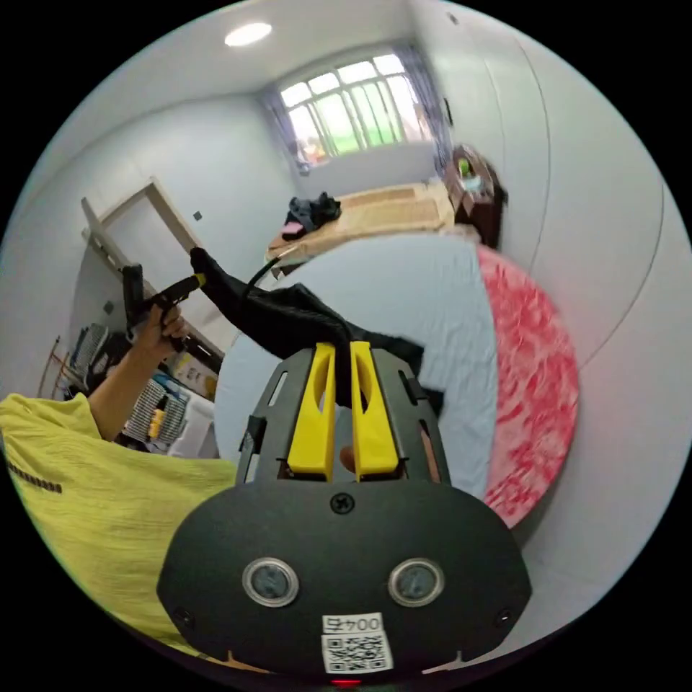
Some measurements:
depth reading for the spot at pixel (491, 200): 109 cm.
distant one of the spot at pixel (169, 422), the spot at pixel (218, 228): The spot at pixel (218, 228).
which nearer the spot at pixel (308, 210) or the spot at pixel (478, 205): The spot at pixel (478, 205).
